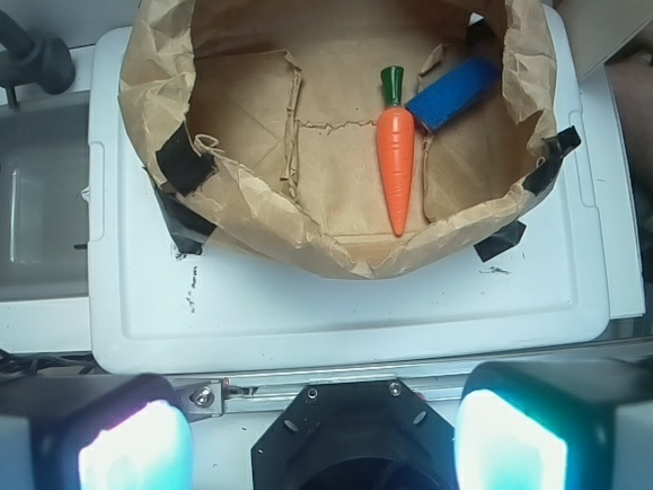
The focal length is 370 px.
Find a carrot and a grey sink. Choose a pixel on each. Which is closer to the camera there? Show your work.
Carrot: pixel (396, 165), depth ≈ 28.1 cm
Grey sink: pixel (25, 217), depth ≈ 36.8 cm
Depths: 28.1 < 36.8
Answer: carrot
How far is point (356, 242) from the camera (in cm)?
28.9
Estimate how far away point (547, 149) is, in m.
0.168
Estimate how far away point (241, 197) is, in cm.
17.5
